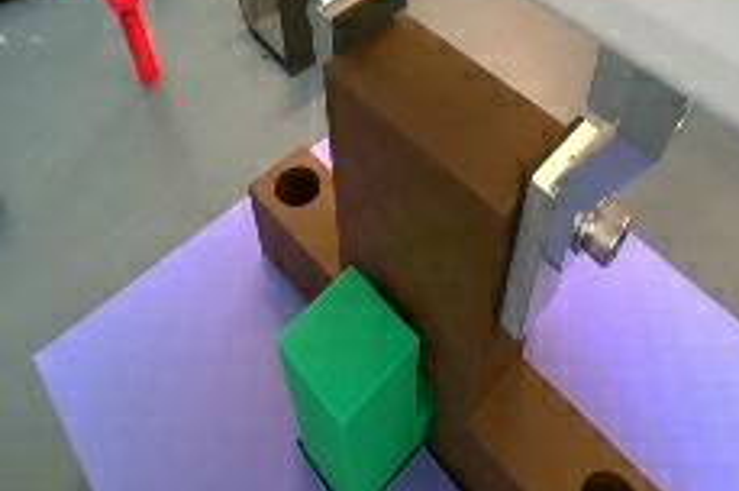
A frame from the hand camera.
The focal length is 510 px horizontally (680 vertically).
### For the green block at (350, 379), the stationary target, which direction must the purple-blue board at (195, 450) be moved horizontally in the image?
right

### Is the green block at (350, 379) more than 0.14 m wide? (yes/no)
no

